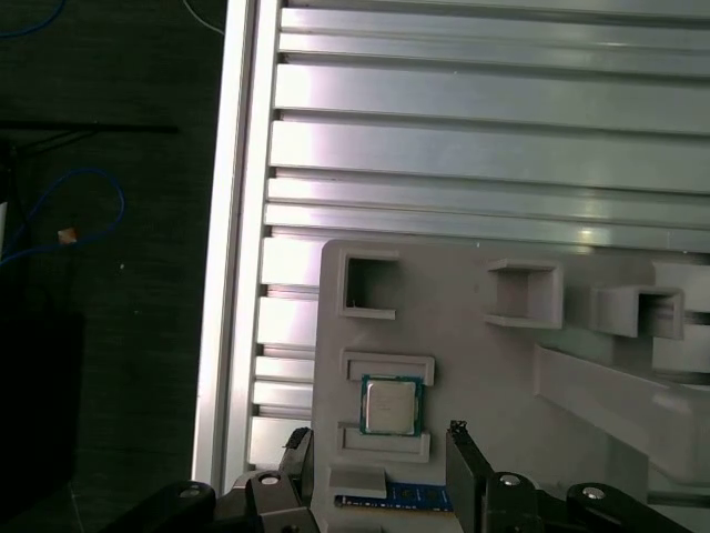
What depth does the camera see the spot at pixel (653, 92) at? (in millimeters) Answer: 294
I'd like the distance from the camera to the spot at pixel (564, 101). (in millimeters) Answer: 294
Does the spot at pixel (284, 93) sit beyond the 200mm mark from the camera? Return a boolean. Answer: true
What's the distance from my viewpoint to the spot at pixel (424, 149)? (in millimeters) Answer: 295
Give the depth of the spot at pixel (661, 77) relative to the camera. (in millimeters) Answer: 295
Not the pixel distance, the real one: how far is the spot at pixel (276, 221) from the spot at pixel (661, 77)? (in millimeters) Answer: 279
